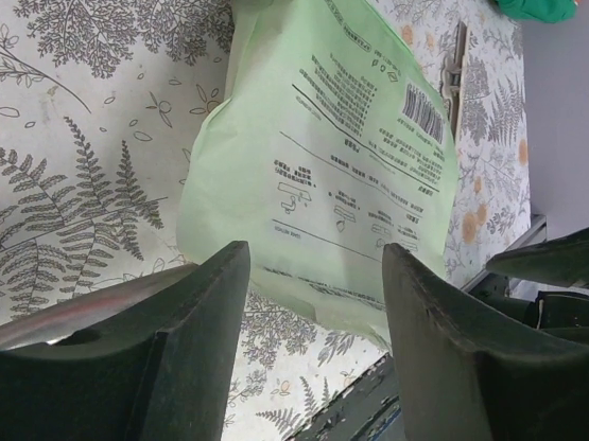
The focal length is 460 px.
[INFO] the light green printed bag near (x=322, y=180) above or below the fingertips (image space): above
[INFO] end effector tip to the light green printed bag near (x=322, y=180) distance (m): 0.123
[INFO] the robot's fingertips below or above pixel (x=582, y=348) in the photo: above
